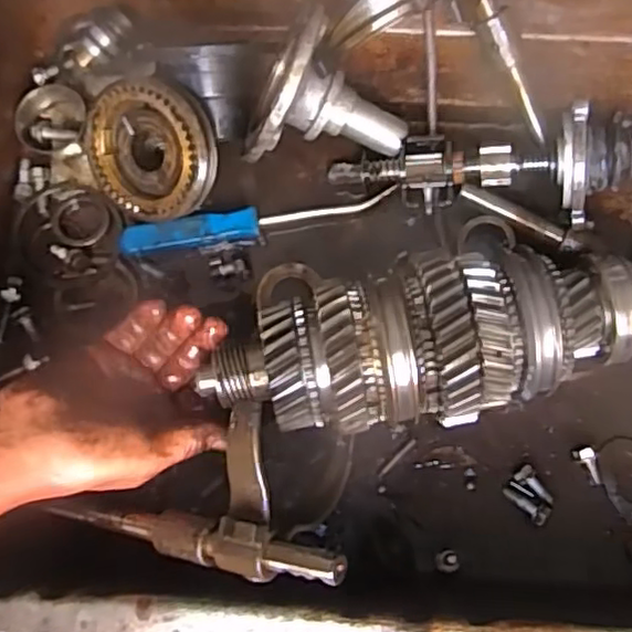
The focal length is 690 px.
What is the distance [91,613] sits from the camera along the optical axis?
1.175ft

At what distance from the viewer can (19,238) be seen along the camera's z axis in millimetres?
507

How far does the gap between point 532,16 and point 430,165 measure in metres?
0.134

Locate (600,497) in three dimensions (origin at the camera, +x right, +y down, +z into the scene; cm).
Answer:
(18.4, 11.6, 42.1)

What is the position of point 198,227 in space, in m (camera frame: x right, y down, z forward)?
(-0.077, -0.061, 0.486)

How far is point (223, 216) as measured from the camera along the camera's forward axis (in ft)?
1.592

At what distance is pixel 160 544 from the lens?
379 millimetres

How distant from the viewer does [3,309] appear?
0.498m

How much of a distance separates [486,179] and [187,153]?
7.76 inches

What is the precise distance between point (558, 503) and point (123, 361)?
0.927ft

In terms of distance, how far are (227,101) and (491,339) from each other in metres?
0.245

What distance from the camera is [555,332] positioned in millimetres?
392

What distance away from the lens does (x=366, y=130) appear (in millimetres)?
468

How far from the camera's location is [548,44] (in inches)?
19.52

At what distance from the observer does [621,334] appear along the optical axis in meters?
0.390

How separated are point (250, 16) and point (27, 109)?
0.560 feet

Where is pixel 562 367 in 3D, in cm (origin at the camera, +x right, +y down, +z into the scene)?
(14.7, 3.0, 38.9)
